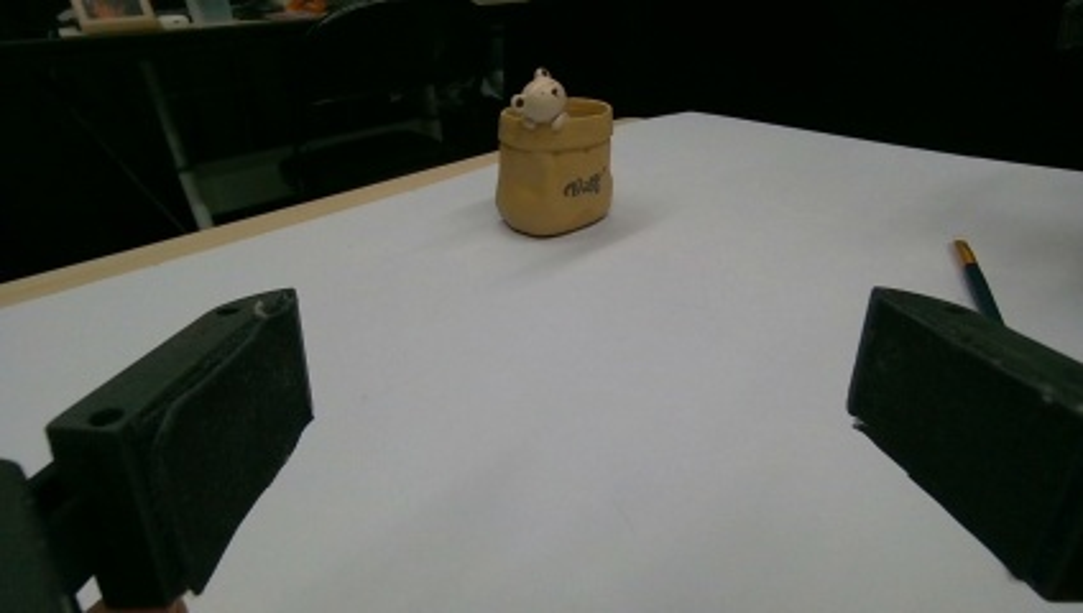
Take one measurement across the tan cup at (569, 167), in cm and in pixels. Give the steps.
Real size ~ 7.5 cm
Endpoints: (499, 167), (609, 167)
Apparent size = 609 - 499 = 110 px
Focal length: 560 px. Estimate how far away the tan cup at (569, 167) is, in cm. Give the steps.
Distance from the camera = focal length * real size / apparent size = 560 * 7.5 / 110 = 38.2 cm
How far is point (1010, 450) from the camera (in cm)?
6.7
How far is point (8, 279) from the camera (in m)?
1.59
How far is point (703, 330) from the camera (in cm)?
28.1
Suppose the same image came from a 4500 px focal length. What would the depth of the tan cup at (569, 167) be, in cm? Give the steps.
Distance from the camera = focal length * real size / apparent size = 4500 * 7.5 / 110 = 306.8 cm
